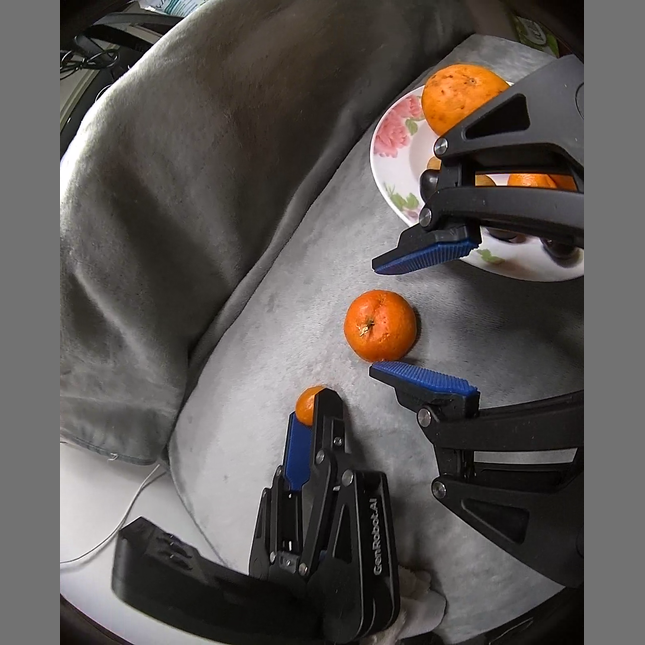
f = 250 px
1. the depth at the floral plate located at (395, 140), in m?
0.136
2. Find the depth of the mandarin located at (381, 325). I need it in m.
0.123
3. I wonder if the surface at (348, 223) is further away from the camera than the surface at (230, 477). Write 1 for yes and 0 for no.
0
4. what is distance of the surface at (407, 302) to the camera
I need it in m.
0.133
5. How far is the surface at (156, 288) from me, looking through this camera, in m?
0.172
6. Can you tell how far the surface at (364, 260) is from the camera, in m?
0.165
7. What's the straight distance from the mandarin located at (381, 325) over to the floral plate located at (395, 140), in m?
0.135
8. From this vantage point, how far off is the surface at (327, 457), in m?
0.107
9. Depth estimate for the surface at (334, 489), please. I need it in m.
0.094
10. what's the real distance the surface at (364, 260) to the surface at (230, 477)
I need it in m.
0.244
